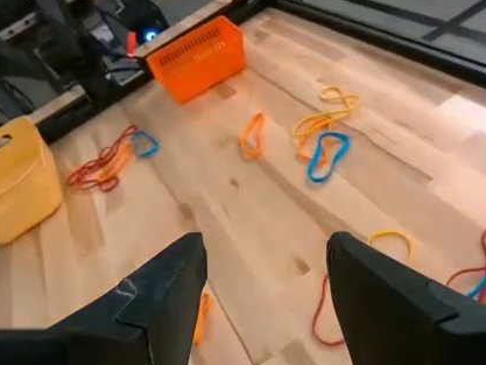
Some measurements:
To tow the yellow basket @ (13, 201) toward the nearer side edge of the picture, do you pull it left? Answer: Yes.
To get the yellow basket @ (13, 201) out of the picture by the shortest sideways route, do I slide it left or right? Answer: Left.
